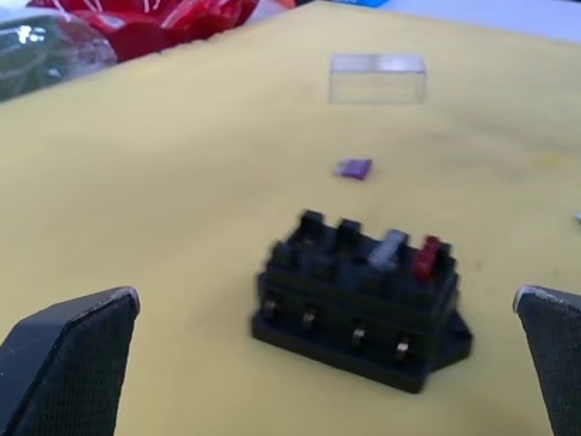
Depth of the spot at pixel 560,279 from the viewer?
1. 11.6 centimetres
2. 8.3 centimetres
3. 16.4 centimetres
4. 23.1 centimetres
4. 23.1 centimetres
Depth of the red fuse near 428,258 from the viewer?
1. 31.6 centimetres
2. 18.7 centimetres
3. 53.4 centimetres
2. 18.7 centimetres
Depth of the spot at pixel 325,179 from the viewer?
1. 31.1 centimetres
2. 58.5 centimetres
1. 31.1 centimetres
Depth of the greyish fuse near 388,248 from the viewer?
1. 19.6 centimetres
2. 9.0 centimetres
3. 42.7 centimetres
1. 19.6 centimetres
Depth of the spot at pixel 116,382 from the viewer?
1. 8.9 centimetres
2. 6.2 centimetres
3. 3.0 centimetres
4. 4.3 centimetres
1. 8.9 centimetres
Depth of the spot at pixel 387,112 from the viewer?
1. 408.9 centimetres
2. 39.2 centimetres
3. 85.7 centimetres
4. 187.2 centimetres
2. 39.2 centimetres
